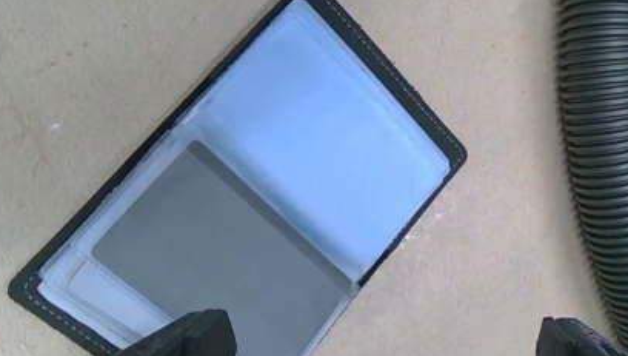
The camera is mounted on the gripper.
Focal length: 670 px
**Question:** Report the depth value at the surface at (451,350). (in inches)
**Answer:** 12.0 inches

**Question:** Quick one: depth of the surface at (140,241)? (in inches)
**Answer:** 9.4 inches

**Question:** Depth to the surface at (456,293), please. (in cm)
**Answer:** 30.5 centimeters

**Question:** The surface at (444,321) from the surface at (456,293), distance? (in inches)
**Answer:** 0.6 inches

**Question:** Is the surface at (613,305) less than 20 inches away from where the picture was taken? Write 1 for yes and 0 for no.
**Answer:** 1

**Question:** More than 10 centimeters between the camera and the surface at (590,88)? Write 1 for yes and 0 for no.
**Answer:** 1

